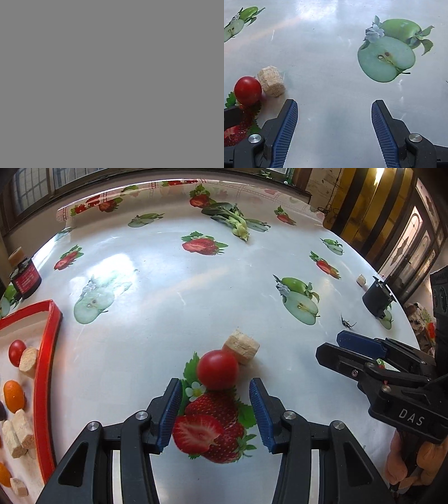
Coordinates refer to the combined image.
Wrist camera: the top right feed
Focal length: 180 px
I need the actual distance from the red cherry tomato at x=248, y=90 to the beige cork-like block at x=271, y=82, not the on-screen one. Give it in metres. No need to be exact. 0.03m
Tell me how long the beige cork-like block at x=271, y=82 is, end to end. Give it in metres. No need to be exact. 0.03m
